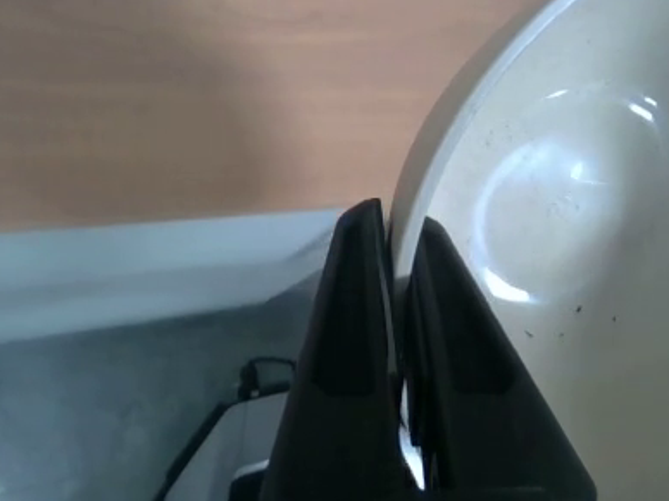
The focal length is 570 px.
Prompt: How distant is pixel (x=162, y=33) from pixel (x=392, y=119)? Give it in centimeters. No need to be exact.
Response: 13 centimeters

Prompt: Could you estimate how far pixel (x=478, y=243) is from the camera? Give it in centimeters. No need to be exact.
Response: 15 centimeters

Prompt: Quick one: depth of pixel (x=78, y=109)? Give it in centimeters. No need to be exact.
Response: 26 centimeters

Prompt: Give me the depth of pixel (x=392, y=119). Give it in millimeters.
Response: 327 millimeters

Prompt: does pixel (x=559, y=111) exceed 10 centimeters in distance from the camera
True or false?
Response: True

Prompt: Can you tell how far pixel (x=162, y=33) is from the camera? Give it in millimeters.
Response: 285 millimeters

